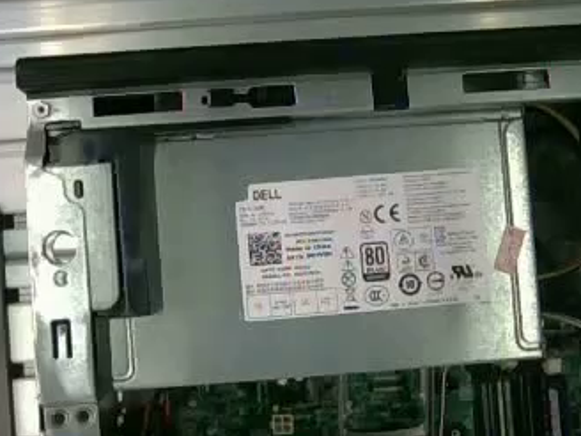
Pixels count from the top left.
Give me the range from the camera to the power supply @ [342, 250]. (Unit: millimeters) A rough figure will do. Say it as you would aloud.
=> two hundred twenty-one millimetres
How far is the spot at [254, 87] from where the picture was taken (millimeters)? A rough figure will do. Say it as you would aloud.
=> two hundred thirteen millimetres
Need to know if the spot at [335, 15] is further from the camera than the spot at [381, 213]. (Y/N)
=> Y
